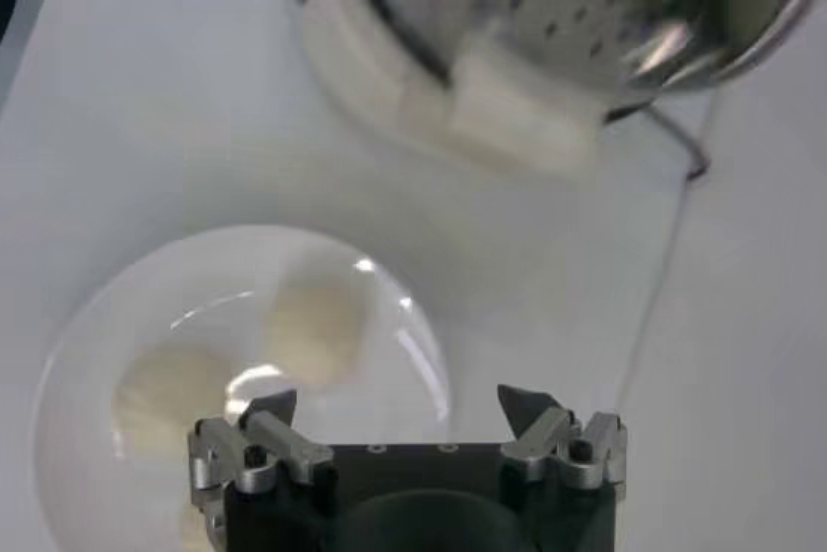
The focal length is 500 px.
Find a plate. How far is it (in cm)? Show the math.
Location: (256, 311)
Opposite edges: (35, 463), (410, 296)
Size in the image = √((410 - 35)² + (463 - 296)²) = 411 px
True size ≈ 29.4 cm
Depth = focal length × true size / size in the image = 500 × 29.4 / 411 = 35.8 cm
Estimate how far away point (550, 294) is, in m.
0.478
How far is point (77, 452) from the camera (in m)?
0.350
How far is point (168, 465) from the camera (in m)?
0.376
